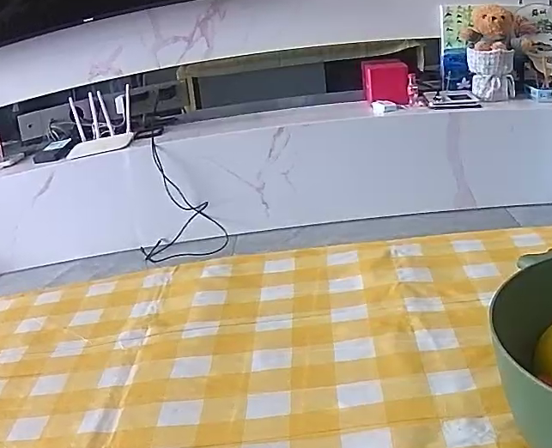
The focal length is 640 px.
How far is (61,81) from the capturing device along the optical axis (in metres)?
2.003

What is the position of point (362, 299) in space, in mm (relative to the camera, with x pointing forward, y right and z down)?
(545, 74, 64)

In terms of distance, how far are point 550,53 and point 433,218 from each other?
0.666 m

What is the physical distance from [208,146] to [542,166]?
3.179 feet

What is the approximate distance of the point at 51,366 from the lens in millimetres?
524

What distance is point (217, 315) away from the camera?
55.5cm

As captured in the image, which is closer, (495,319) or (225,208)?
(495,319)

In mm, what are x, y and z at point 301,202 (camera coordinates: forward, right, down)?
(1854, 73, -63)

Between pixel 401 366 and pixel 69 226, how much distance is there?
1.625m

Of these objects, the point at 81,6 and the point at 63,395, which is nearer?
the point at 63,395

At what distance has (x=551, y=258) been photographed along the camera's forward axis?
0.387 meters

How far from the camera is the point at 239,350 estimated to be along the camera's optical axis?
49.6 centimetres

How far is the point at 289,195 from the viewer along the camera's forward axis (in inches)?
72.75

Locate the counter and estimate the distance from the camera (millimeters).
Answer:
[205, 397], 443 millimeters

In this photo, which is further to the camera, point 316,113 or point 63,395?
point 316,113

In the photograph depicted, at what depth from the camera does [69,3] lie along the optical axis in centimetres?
182.6

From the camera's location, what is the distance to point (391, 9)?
1.901 m

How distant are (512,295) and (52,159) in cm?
176.7
